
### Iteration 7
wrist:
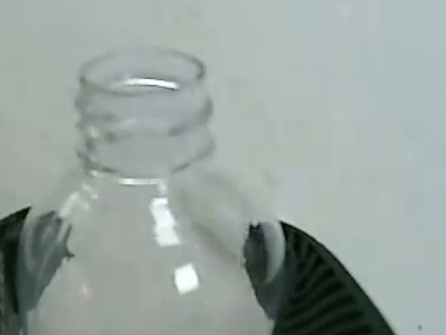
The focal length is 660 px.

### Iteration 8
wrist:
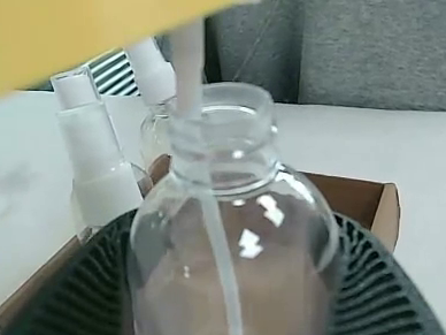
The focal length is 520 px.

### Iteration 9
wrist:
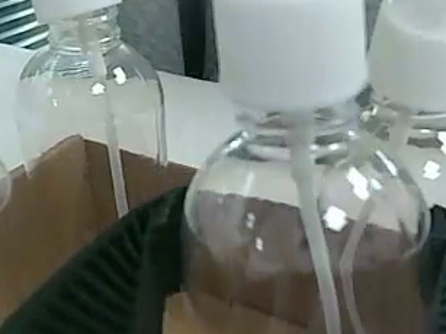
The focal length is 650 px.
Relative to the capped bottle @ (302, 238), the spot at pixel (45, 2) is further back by 2.6 inches.
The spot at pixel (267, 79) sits 3.7 inches from the camera.
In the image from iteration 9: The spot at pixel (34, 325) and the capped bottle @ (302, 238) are 1.6 inches apart.
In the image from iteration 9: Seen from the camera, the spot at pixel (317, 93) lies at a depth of 3.8 inches.
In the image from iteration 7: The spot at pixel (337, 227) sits 11.2 inches from the camera.
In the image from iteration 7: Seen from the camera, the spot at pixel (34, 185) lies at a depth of 11.4 inches.
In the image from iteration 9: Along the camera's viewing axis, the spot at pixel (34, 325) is 3.9 inches out.
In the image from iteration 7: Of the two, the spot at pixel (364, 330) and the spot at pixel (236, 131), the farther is the spot at pixel (236, 131).
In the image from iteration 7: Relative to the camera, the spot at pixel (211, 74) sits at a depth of 11.7 inches.
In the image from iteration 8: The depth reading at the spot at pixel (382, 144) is 15.8 inches.
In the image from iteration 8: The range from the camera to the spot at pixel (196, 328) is 4.1 inches.
